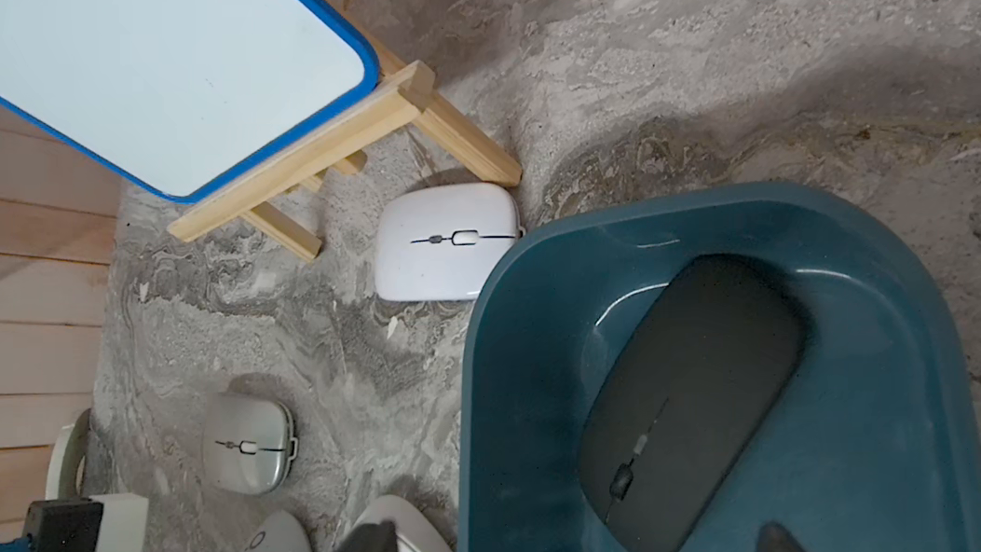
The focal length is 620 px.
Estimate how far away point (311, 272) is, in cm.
44.6
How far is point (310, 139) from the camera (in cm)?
30.4
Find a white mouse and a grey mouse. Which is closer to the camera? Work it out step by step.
White mouse: at (252, 445), depth ≈ 41.9 cm
Grey mouse: at (712, 355), depth ≈ 23.2 cm
Depths: 23.2 < 41.9
Closer to the camera: grey mouse
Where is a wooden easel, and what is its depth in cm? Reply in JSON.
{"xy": [407, 103], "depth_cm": 26.2}
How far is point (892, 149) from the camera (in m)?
0.226
